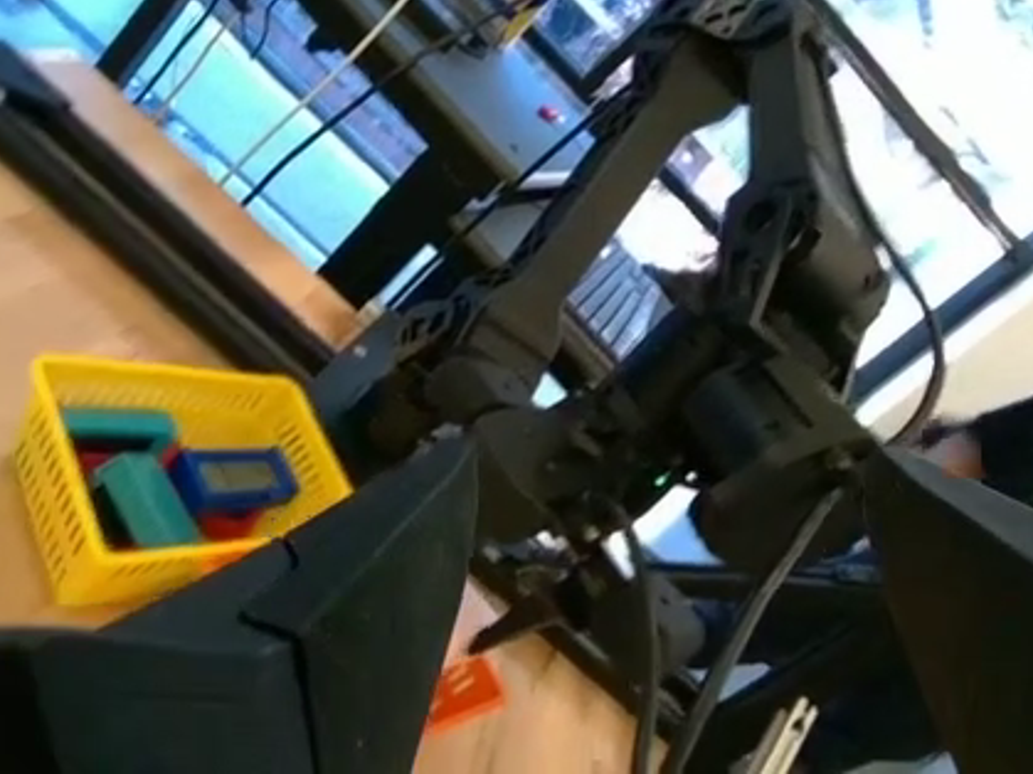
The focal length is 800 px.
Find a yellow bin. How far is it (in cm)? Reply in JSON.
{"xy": [232, 407], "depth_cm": 46.4}
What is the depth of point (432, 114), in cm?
87.0
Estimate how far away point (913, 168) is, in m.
3.294
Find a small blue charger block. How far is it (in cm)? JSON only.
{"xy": [232, 481], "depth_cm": 43.4}
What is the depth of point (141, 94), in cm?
200.0
